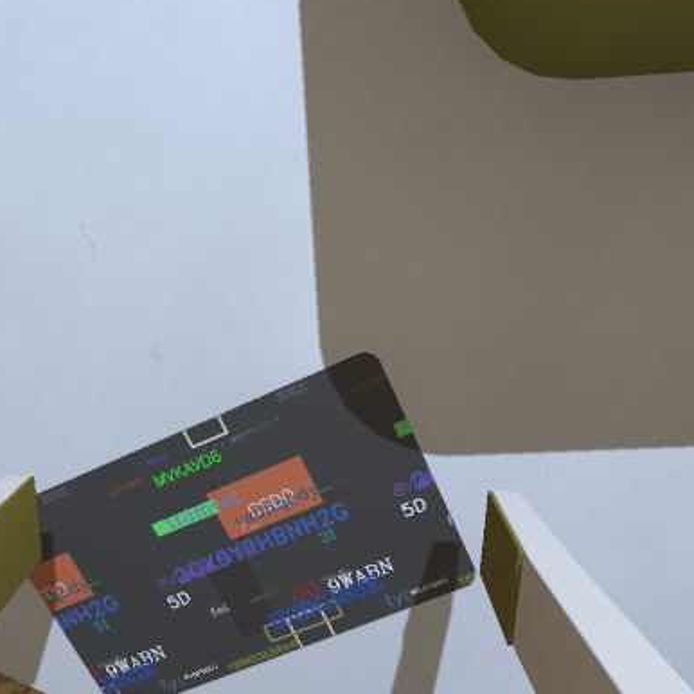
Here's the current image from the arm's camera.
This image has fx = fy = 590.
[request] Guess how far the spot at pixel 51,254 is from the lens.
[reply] 10.6 cm
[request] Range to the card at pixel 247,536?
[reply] 12.0 cm
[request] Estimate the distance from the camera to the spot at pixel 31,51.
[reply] 9.8 cm
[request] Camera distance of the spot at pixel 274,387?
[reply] 11.3 cm
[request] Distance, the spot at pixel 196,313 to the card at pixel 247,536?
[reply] 4.7 cm
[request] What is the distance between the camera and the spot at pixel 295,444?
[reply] 11.5 cm
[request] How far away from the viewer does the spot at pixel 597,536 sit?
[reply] 12.2 cm
